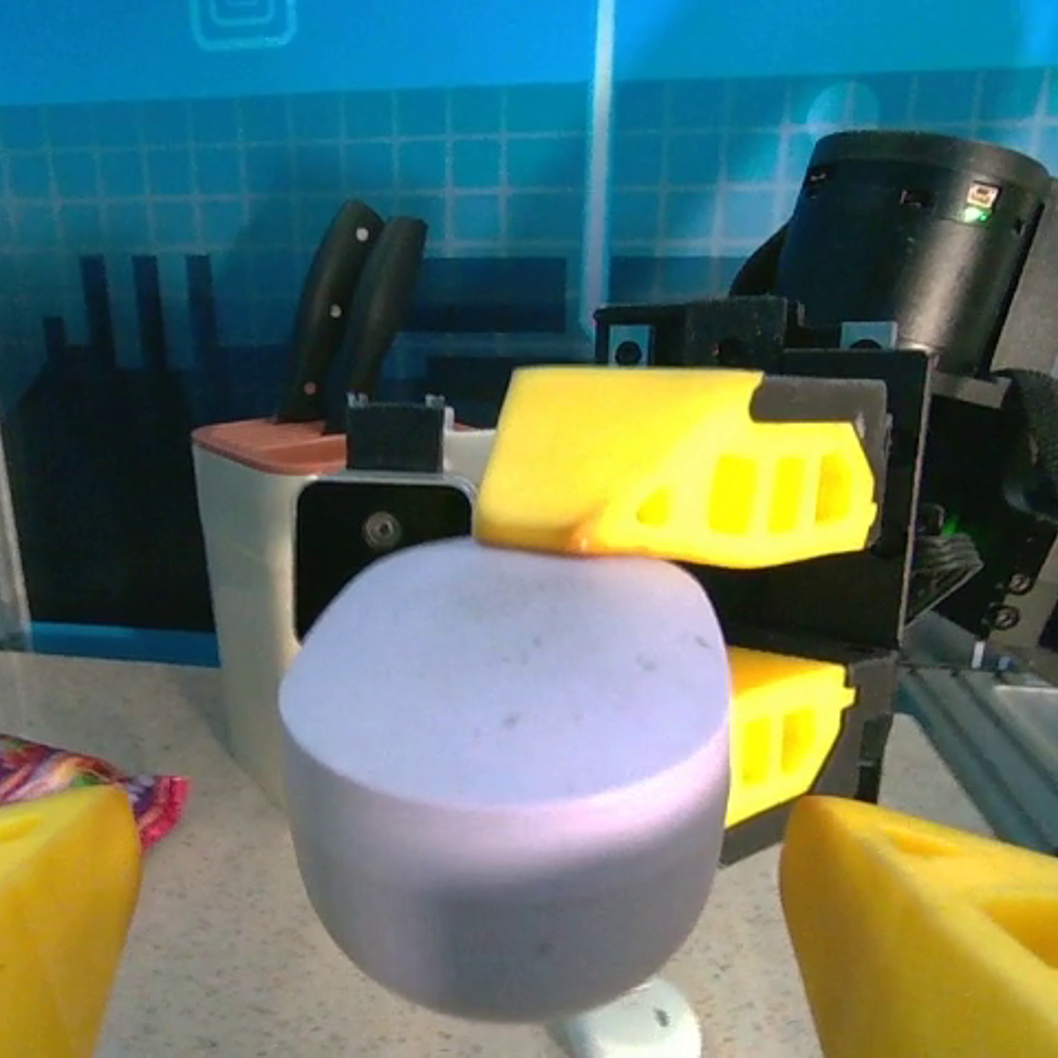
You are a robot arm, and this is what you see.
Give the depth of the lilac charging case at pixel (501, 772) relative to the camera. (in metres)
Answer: 0.062 m.
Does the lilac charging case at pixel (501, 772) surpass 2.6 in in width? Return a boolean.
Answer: False
